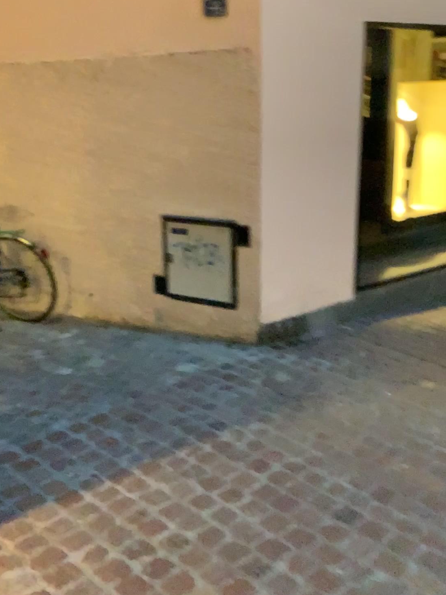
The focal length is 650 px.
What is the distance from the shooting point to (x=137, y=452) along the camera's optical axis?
274cm

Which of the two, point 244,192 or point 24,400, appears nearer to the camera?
point 24,400

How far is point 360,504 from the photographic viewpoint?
239 cm

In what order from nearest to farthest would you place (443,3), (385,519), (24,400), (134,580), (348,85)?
(134,580) < (385,519) < (24,400) < (348,85) < (443,3)

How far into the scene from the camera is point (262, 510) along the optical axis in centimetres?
234

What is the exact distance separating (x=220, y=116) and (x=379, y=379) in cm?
169

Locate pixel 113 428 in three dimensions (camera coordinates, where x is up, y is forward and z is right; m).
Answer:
(-0.59, 2.95, -0.49)

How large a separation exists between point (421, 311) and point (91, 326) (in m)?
2.27

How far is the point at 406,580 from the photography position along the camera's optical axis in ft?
6.57

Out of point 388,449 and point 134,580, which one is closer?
point 134,580

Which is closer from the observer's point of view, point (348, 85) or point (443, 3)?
point (348, 85)

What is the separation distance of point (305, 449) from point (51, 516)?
41.8 inches

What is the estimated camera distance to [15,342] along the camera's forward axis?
4285mm

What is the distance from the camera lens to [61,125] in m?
4.28

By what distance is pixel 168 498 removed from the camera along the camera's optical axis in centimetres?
241

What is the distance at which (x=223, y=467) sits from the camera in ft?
8.60

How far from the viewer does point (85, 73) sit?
4058mm

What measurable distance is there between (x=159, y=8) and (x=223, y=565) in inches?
117

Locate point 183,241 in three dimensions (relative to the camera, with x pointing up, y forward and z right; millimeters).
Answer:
(347, 4023, -244)

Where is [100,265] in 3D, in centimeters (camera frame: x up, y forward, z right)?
(22, 443, -83)

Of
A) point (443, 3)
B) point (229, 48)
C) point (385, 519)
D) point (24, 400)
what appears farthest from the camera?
point (443, 3)

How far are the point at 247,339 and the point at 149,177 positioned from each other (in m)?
1.17

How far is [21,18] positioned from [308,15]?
6.33 ft
